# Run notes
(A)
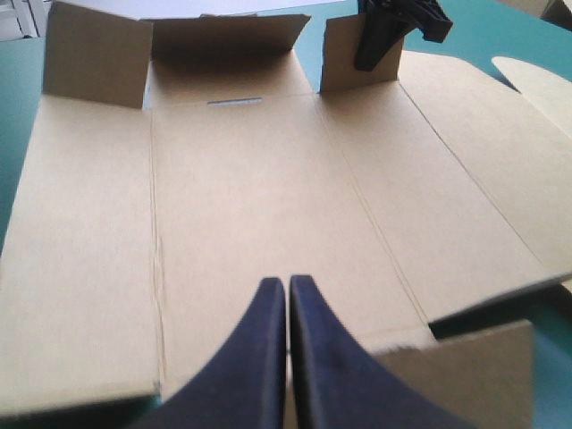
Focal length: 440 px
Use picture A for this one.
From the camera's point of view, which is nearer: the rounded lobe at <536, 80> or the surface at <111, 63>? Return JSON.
{"result": "surface at <111, 63>"}

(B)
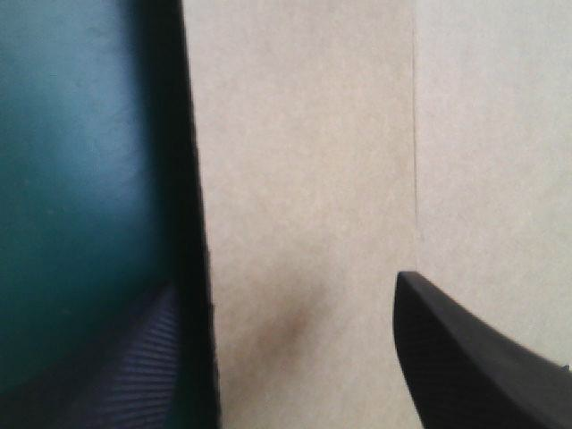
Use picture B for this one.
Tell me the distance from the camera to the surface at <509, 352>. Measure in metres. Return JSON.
{"result_m": 0.077}

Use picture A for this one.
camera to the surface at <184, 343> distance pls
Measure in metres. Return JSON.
{"result_m": 0.267}

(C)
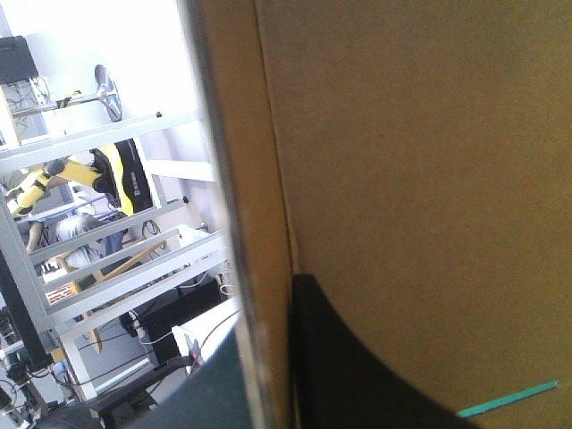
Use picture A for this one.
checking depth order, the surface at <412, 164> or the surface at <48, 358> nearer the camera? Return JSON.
{"result": "surface at <48, 358>"}

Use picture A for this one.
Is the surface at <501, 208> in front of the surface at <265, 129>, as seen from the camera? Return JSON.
{"result": true}

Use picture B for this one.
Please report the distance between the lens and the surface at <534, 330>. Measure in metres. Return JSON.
{"result_m": 0.226}

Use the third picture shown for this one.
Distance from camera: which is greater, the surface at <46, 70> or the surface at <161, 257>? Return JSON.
{"result": "surface at <46, 70>"}

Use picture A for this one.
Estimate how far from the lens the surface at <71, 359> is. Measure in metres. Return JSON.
{"result_m": 0.247}

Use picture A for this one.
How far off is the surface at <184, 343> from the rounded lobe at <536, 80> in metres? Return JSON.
{"result_m": 0.589}

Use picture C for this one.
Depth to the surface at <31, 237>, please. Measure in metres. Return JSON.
{"result_m": 4.524}

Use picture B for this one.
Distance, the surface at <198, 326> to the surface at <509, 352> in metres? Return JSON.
{"result_m": 0.087}

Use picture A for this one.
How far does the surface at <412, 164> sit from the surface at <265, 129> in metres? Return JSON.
{"result_m": 0.143}

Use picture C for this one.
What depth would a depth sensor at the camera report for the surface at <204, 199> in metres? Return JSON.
{"result_m": 3.313}

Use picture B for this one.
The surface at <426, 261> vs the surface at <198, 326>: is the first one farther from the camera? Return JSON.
{"result": true}

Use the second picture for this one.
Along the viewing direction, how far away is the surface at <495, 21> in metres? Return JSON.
{"result_m": 0.184}

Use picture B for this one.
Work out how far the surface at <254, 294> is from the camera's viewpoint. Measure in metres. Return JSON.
{"result_m": 0.130}

